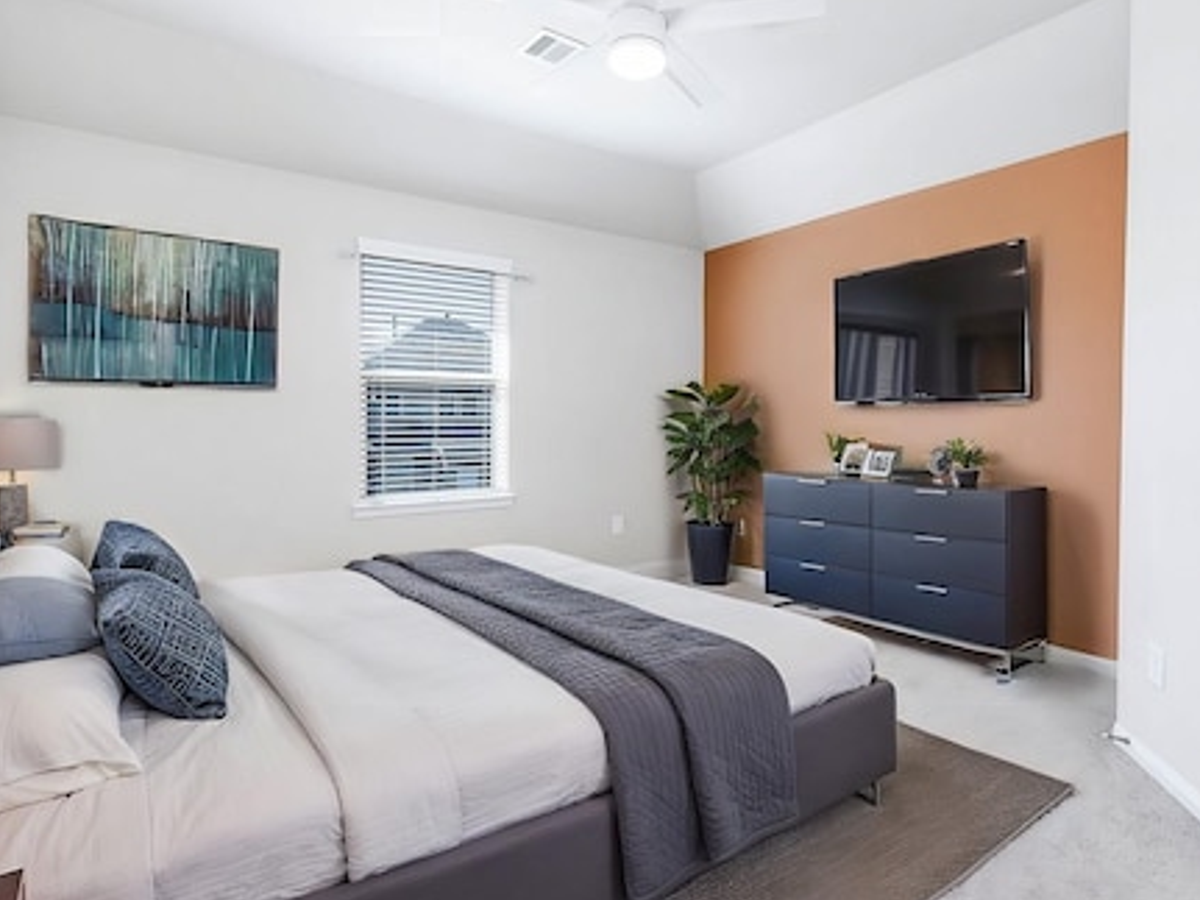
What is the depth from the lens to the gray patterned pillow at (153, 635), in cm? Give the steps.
Opposite edges: (160, 575), (160, 713)
Real span parallel to the image plane ≈ 30.1 cm
Apparent span = 713 − 575 = 138 px
Focal length ≈ 760 px
Depth = focal length × real span ÷ apparent span = 760 × 30.1 ÷ 138 = 165.8 cm
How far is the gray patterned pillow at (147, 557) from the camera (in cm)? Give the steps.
Opposite edges: (90, 566), (194, 577)
Real span parallel to the image plane ≈ 33.8 cm
Apparent span = √((194 − 90)² + (577 − 566)²) = 105 px
Depth = focal length × real span ÷ apparent span = 760 × 33.8 ÷ 105 = 244.6 cm
